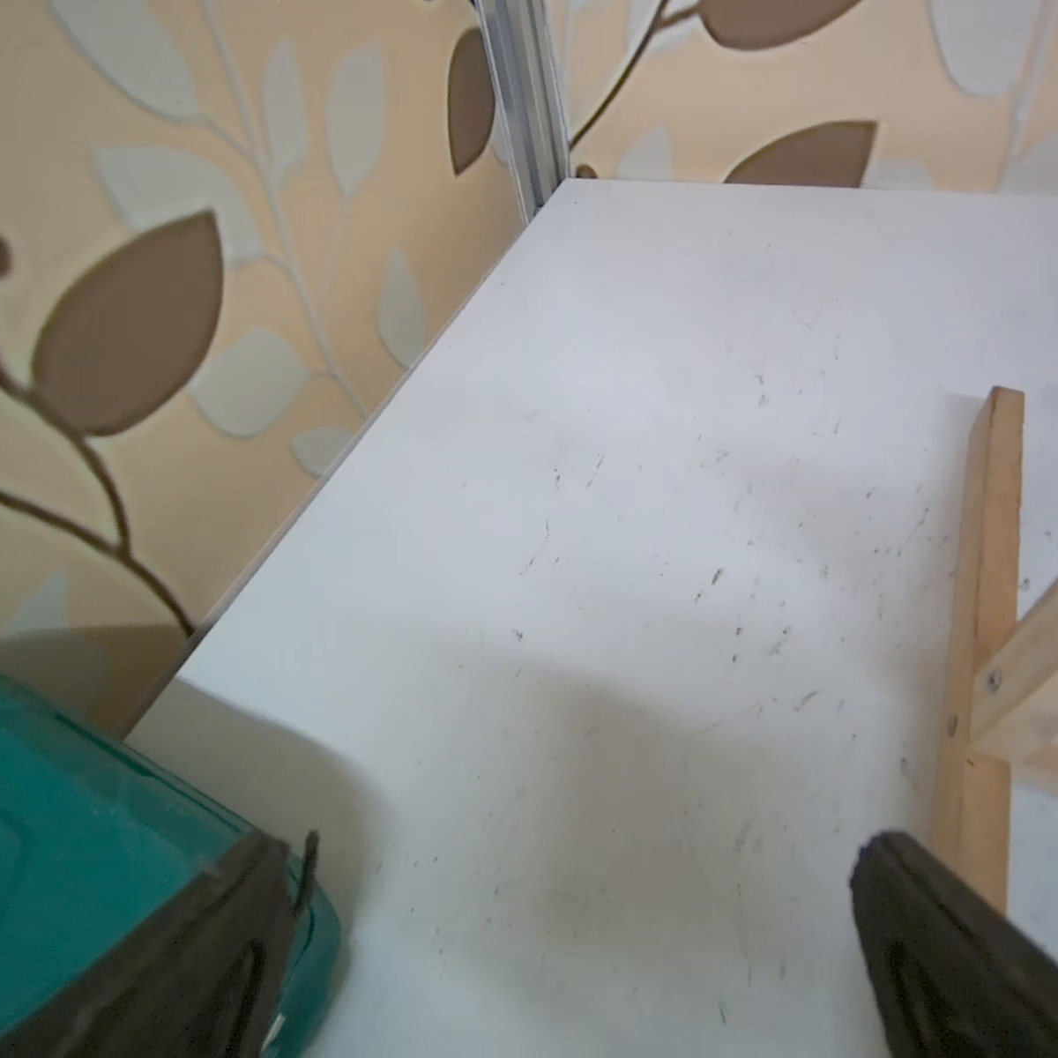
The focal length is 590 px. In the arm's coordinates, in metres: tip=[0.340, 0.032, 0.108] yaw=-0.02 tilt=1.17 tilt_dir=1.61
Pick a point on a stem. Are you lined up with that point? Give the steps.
Stem: pixel (23, 504)
Spot straight below the gripper: (621, 947)
Error right in the picture: about -0.222 m
Error up in the picture: about 0.131 m
Picture right, in the arm's axes = (cos(yaw), sin(yaw)) = (cos(-0.02), sin(-0.02)) = (1.000, -0.020)
Picture up, in the arm's axes = (-sin(yaw), cos(yaw)) = (0.020, 1.000)
Move = error right * picture right + error up * picture up = -0.222 * (1.000, -0.020) + 0.131 * (0.020, 1.000) = (-0.219, 0.135) m
Target = tip + move = (0.340, 0.032) + (-0.219, 0.135) = (0.121, 0.167) m
Length of the move = sqrt((-0.219)^2 + 0.135^2) = 0.257 m
Lined up (within 0.02 m)? 0.257 >= 0.02, so no
